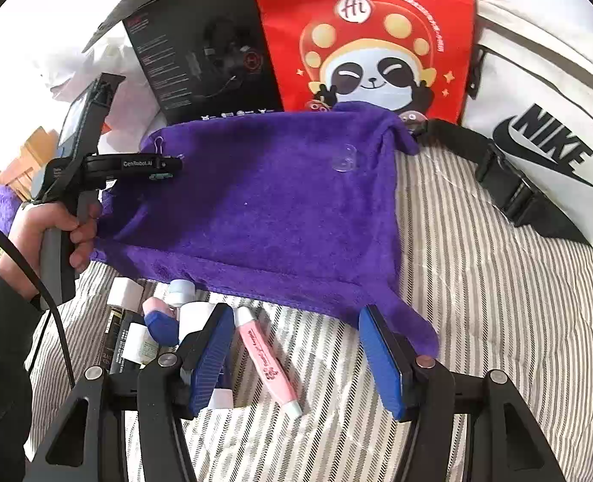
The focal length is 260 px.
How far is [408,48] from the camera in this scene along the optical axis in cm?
20.0

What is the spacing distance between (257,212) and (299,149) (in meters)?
0.10

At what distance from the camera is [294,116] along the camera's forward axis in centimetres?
28.0

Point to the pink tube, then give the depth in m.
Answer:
[268,361], 0.160 m

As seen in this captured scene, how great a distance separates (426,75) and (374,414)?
317mm

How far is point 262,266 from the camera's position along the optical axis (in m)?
0.21

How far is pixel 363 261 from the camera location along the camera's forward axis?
0.631 feet

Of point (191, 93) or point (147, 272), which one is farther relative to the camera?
point (191, 93)

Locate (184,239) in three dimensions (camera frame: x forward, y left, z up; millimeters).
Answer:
(244, 111, 2)

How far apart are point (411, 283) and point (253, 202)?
0.16 metres

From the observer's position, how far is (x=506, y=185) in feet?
0.61

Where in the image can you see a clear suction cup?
(344,159)

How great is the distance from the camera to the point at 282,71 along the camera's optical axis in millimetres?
264

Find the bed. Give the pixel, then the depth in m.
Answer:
[483,293], 0.165 m

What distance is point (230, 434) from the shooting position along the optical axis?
5.61 inches

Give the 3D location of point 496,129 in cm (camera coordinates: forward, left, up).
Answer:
(20.9, -22.0, 12.3)

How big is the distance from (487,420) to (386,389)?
3.8 centimetres

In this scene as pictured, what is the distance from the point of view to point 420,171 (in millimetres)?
249

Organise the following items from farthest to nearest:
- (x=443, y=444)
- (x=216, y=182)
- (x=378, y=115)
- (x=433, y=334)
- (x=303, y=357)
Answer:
(x=216, y=182) → (x=378, y=115) → (x=303, y=357) → (x=433, y=334) → (x=443, y=444)

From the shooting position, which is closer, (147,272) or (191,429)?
(191,429)
